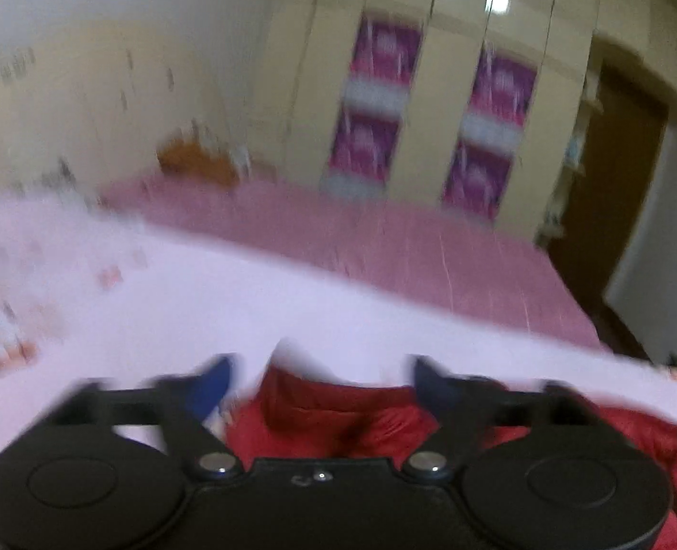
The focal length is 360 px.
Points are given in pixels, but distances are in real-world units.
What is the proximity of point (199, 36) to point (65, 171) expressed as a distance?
0.931 meters

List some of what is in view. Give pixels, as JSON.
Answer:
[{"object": "red garment", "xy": [333, 423]}]

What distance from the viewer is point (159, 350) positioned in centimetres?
26.2

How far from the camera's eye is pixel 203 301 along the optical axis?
0.332 m

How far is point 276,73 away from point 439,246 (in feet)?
4.997

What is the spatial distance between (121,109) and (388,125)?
153.1cm

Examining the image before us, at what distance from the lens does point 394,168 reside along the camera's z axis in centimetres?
213.8

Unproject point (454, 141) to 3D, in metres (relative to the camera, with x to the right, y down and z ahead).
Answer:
(0.720, -0.817, 2.005)

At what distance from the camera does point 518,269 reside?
4.536ft

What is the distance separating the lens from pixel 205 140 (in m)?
1.509

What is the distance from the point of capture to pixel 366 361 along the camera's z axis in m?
0.316

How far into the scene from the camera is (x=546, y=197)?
2.026 meters

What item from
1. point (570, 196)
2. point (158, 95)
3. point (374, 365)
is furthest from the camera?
point (570, 196)

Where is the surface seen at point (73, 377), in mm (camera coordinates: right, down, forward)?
(-201, 78, 207)

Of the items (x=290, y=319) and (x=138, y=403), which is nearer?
(x=138, y=403)

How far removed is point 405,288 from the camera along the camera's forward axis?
101.5 centimetres

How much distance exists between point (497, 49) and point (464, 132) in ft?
1.967

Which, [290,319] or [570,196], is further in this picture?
[570,196]
